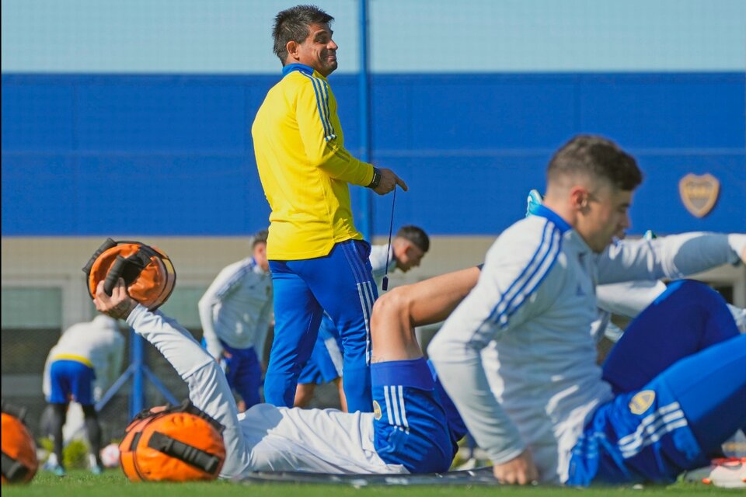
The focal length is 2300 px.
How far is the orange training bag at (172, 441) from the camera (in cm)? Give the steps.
Opposite edges: (118, 447), (225, 447)
True size: about 33.3 cm
Apparent size = 225 - 118 = 107 px
Depth = focal length * true size / apparent size = 2300 * 33.3 / 107 = 715.8 cm
